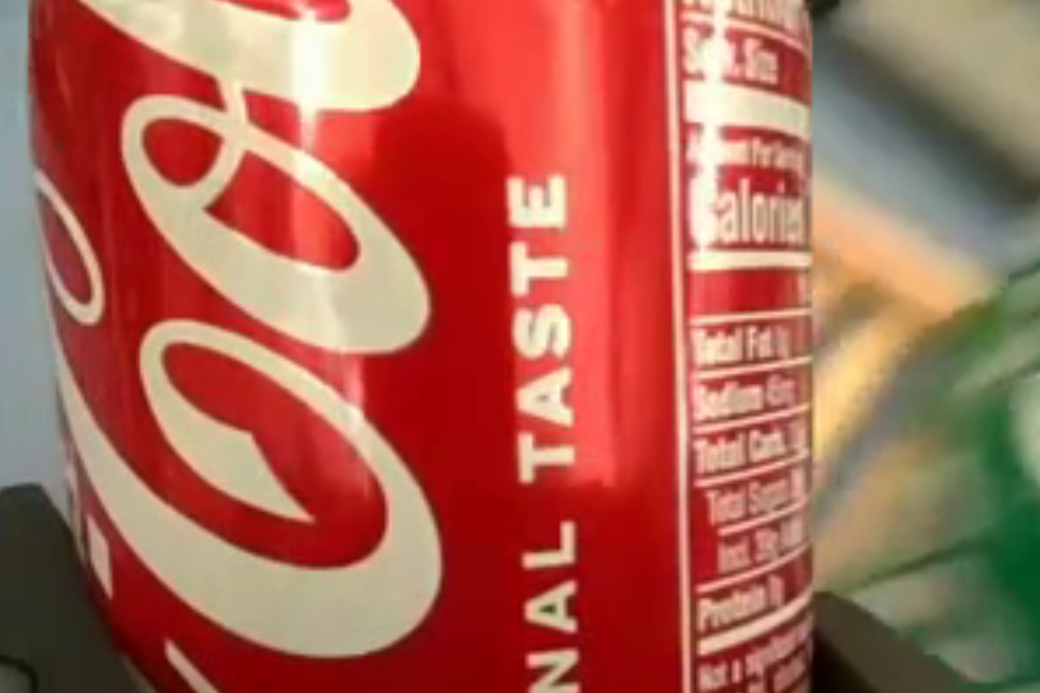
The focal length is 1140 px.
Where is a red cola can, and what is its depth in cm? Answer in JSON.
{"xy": [421, 61], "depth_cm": 6.9}
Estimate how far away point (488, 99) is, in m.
0.070
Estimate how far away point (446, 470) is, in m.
0.072
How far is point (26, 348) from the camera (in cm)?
30.6
